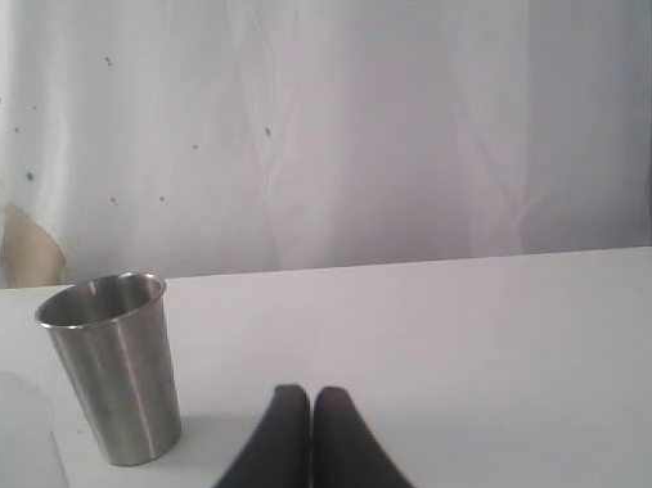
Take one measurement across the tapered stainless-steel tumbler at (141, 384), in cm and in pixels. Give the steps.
True span ≈ 12.7 cm
Endpoints: (91, 282), (172, 445)
Span in pixels = √((172 − 91)² + (445 − 282)²) = 182 px
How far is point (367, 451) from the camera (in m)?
0.092
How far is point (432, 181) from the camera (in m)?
0.764
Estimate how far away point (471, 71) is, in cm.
70.8
